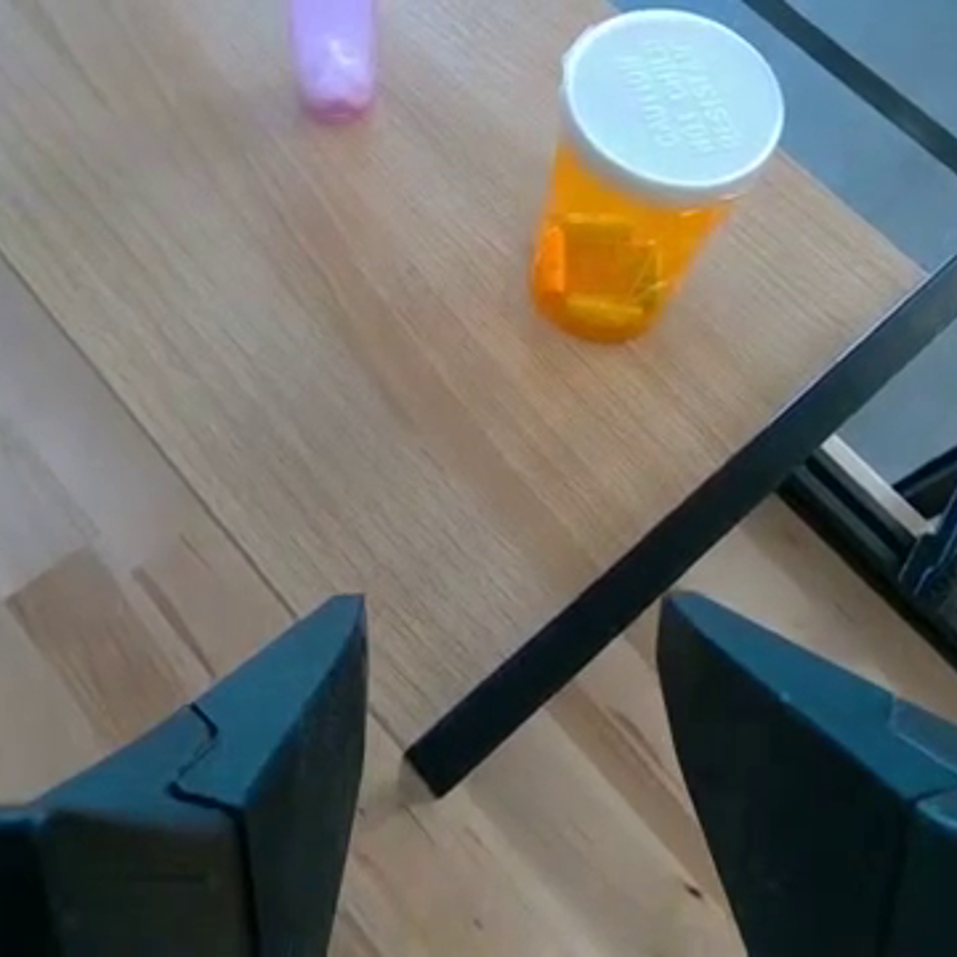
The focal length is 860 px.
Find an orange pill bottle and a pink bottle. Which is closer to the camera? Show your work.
Orange pill bottle: pixel (668, 94), depth: about 17.2 cm
Pink bottle: pixel (341, 57), depth: about 22.7 cm
Comparison: 17.2 < 22.7
Closer: orange pill bottle
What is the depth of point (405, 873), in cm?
31.1
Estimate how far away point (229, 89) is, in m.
0.248
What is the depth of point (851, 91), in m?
1.629
